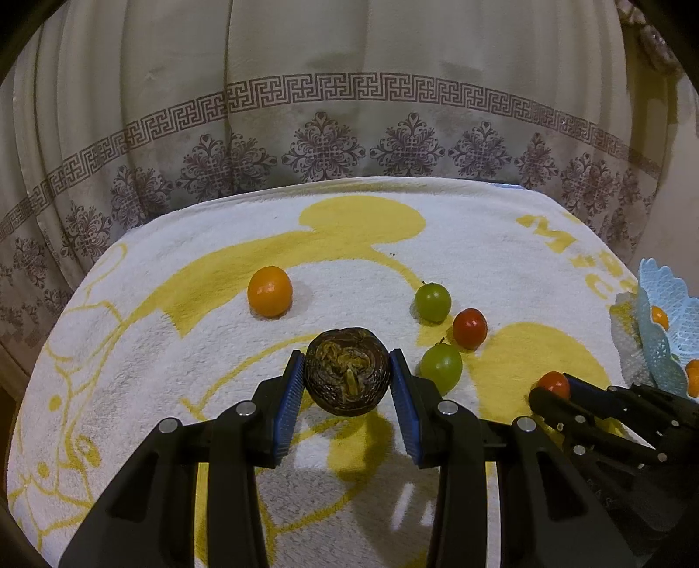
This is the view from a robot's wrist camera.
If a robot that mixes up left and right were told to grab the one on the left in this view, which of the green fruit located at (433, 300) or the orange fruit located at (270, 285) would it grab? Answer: the green fruit
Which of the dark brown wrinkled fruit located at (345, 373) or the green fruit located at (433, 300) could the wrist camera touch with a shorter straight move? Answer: the dark brown wrinkled fruit
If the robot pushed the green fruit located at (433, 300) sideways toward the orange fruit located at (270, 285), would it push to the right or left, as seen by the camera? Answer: left
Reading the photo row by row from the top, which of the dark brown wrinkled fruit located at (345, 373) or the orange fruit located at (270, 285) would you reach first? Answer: the orange fruit
